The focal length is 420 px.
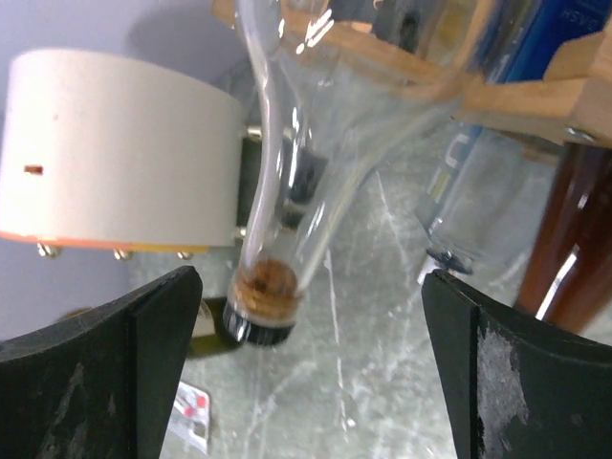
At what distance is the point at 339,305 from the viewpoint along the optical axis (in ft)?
1.411

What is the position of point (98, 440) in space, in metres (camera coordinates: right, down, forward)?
(-0.043, 0.044, 0.088)

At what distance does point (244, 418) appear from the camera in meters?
0.532

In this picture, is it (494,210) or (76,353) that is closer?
(76,353)

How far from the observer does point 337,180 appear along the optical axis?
0.146 metres

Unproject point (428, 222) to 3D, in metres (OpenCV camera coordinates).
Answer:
(0.076, -0.004, 0.252)

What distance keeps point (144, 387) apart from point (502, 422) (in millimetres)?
85

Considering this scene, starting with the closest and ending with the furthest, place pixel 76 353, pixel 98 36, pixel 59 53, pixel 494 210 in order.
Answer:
pixel 76 353
pixel 494 210
pixel 59 53
pixel 98 36

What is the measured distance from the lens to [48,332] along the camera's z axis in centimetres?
9.1

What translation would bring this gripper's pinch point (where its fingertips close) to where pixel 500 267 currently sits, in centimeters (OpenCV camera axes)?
(15.0, 1.2, 16.6)

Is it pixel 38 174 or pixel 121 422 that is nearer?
pixel 121 422

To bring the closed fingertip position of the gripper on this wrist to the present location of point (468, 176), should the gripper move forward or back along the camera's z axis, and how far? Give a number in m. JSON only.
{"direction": "forward", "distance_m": 0.085}

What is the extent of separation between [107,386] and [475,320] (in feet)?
0.274

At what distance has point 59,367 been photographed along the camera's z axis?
0.246ft

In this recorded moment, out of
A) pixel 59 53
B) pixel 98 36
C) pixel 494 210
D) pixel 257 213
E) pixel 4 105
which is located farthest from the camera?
pixel 4 105

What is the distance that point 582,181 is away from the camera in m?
0.153

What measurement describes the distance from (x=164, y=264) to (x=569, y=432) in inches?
27.24

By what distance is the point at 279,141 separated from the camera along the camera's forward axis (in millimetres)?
139

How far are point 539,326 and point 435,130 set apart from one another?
0.300 metres

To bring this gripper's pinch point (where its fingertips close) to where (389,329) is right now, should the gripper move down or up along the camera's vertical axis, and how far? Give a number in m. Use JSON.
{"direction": "down", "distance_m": 0.076}

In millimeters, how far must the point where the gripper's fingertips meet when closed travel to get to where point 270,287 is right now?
16

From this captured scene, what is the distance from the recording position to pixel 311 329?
45.7 cm

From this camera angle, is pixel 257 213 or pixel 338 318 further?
pixel 338 318

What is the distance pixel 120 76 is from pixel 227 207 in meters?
0.165

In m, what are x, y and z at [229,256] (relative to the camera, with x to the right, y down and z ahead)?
(-0.104, 0.037, 0.571)

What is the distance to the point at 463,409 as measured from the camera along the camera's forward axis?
0.105m
